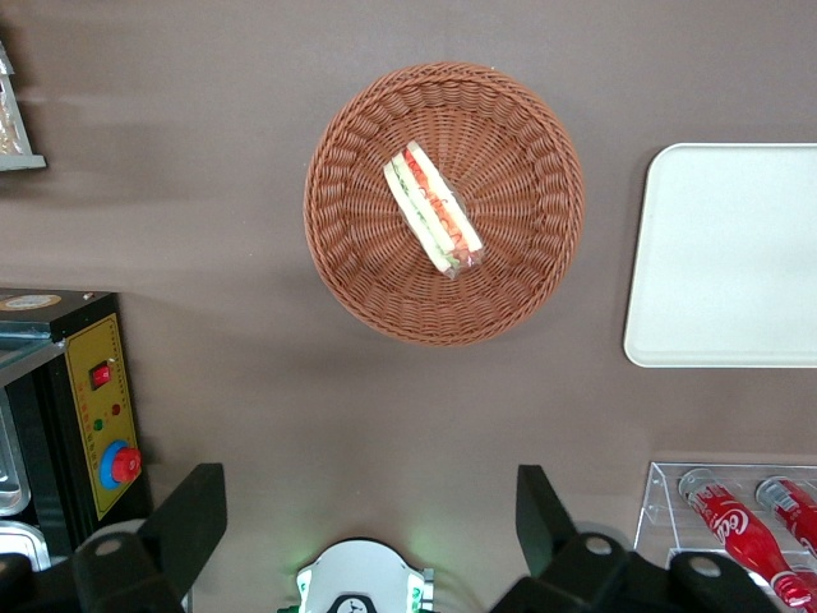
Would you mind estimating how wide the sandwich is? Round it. Probably around 5 cm.
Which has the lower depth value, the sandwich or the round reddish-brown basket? I'd say the sandwich.
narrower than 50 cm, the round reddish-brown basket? Yes
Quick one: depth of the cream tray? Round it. The camera is 58 cm from the cream tray.
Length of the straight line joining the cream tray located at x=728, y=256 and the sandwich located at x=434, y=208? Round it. I'd say 37 cm.
